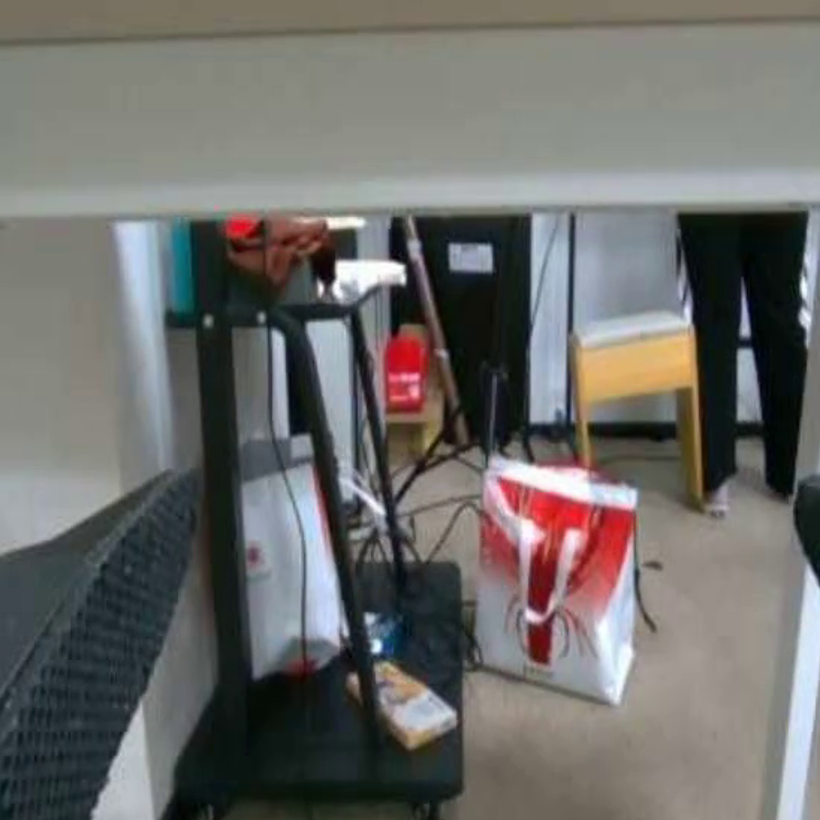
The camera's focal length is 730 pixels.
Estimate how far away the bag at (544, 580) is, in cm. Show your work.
Physical span ≈ 28.3 cm
Edge pixels: (479, 577), (633, 585)
Apparent span = √((633 − 479)² + (585 − 577)²) = 154 px
Distance from the camera = focal length × physical span / apparent span = 730 × 28.3 / 154 = 134.1 cm
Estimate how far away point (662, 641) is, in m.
1.516
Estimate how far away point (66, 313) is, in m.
0.853
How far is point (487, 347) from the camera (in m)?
2.752
